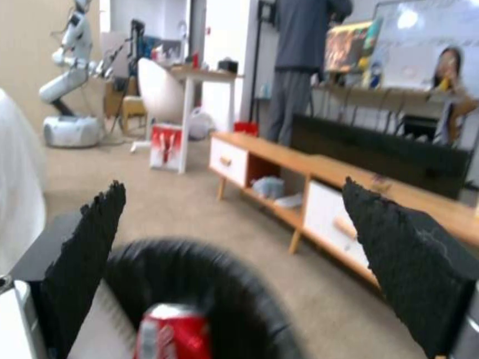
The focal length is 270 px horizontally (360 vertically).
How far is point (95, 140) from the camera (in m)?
3.07
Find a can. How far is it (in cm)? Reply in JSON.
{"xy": [172, 342], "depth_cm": 21.8}
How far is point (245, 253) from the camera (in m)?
1.43
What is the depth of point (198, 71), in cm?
250.4
